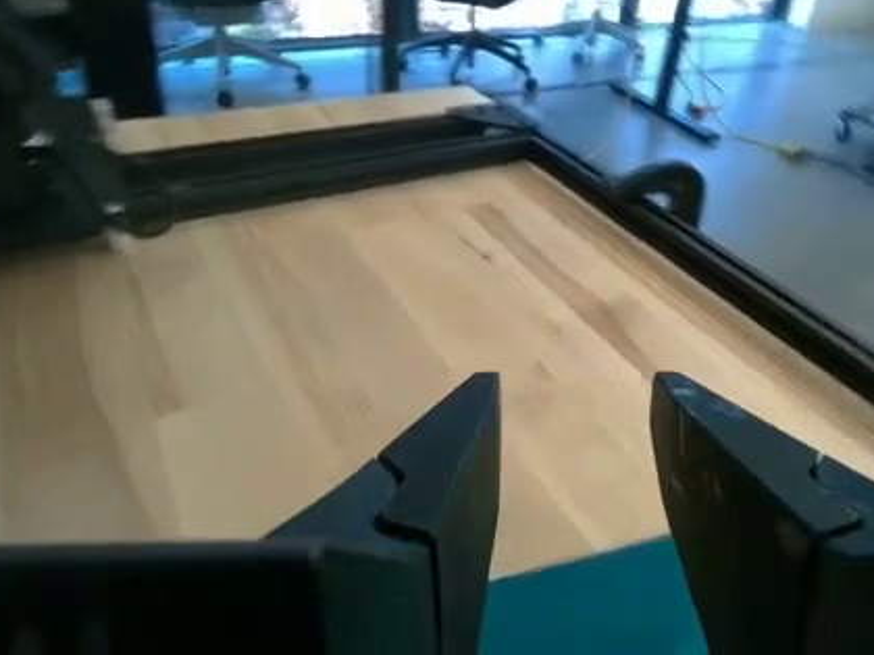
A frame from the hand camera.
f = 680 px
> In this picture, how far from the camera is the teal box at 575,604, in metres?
0.182
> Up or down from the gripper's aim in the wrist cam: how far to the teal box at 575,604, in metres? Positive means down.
+0.090
